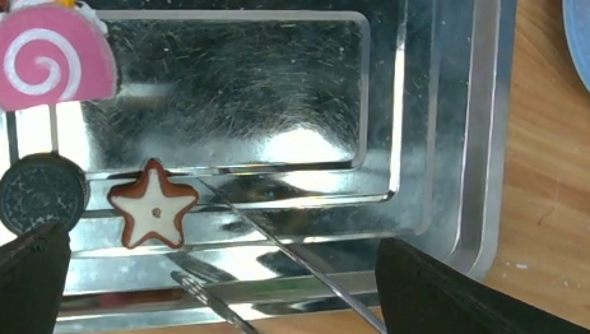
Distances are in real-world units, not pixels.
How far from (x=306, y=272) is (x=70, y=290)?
0.455 feet

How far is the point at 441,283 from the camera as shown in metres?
0.110

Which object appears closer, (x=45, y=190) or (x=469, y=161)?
(x=45, y=190)

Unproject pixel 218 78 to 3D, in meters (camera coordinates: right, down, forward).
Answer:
(-0.043, -0.049, 0.302)

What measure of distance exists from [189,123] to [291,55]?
69 millimetres

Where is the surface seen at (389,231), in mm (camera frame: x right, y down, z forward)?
(57, 40, 354)

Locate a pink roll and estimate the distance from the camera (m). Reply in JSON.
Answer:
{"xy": [51, 56], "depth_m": 0.243}

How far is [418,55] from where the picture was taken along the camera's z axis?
335 mm

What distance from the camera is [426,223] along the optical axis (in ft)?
1.164

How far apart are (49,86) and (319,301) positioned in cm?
19.8

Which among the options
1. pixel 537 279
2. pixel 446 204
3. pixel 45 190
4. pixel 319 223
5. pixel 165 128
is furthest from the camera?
pixel 537 279

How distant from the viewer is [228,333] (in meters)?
0.329

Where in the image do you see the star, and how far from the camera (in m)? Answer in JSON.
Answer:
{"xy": [154, 204], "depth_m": 0.291}

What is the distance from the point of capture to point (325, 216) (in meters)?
0.334

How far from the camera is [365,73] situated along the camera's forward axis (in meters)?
0.327

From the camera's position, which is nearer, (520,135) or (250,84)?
(250,84)

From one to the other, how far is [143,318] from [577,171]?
0.291 m

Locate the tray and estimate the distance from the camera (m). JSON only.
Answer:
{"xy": [464, 120], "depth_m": 0.350}

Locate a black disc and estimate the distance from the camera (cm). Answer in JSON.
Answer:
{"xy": [40, 195], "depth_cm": 27.1}

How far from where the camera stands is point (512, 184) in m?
0.369

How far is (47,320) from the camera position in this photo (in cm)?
12.8
